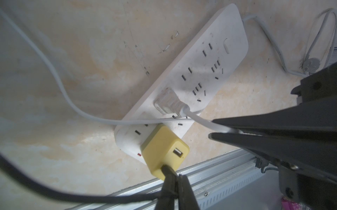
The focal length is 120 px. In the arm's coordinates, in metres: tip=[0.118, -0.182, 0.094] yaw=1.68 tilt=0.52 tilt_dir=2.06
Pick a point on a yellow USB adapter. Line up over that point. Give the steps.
Yellow USB adapter: pixel (164, 149)
Going straight down, the gripper lands at: (155, 151)
Offset right in the picture: about 0.008 m
Offset up in the picture: about 0.003 m
Picture right, in the arm's axes = (cos(yaw), sin(yaw)) = (cos(1.68), sin(1.68)) = (-0.109, 0.994)
Picture up, in the arm's axes = (-sin(yaw), cos(yaw)) = (-0.994, -0.109)
Move = offset right * picture right + offset up * picture up = 0.008 * (-0.109, 0.994) + 0.003 * (-0.994, -0.109) = (-0.004, 0.008) m
New position = tip + move = (0.118, -0.182) + (-0.004, 0.008) = (0.114, -0.174) m
Length of the move = sqrt((-0.004)^2 + 0.008^2) = 0.009 m
Lined up before moving (within 0.02 m)? 0.009 < 0.02, so yes
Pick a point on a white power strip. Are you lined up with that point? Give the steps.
White power strip: pixel (209, 60)
Going straight down, the gripper lands at: (155, 151)
Offset right in the picture: about 0.092 m
Offset up in the picture: about 0.089 m
Picture right, in the arm's axes = (cos(yaw), sin(yaw)) = (cos(1.68), sin(1.68)) = (-0.109, 0.994)
Picture up, in the arm's axes = (-sin(yaw), cos(yaw)) = (-0.994, -0.109)
Move = offset right * picture right + offset up * picture up = 0.092 * (-0.109, 0.994) + 0.089 * (-0.994, -0.109) = (-0.098, 0.082) m
New position = tip + move = (0.118, -0.182) + (-0.098, 0.082) = (0.020, -0.100) m
Length of the move = sqrt((-0.098)^2 + 0.082^2) = 0.128 m
Lined up (within 0.02 m)? 0.128 >= 0.02, so no
